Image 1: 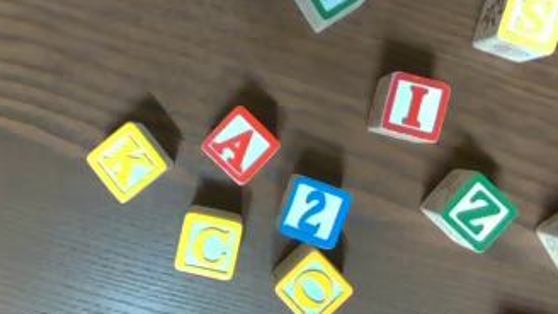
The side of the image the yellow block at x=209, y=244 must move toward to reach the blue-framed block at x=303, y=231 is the right.
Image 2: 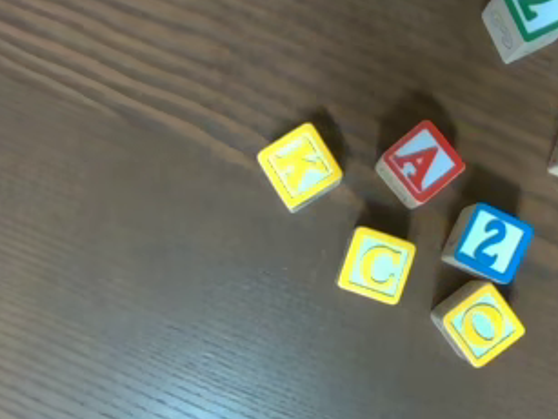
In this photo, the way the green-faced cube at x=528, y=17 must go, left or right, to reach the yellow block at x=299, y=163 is left.
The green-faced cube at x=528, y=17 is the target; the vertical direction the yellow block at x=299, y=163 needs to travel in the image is up.
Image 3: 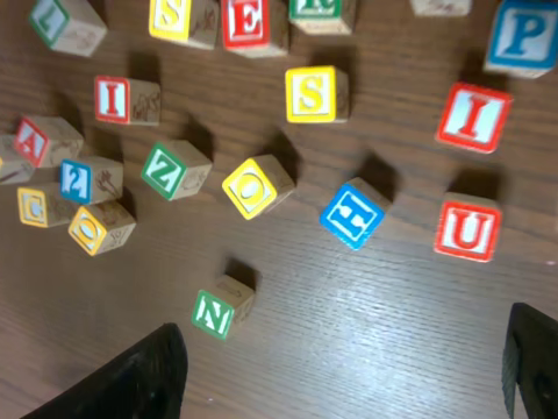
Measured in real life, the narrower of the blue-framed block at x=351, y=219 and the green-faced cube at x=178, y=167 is the blue-framed block.
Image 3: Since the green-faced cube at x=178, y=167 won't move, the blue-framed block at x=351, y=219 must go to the left in the image to meet it.
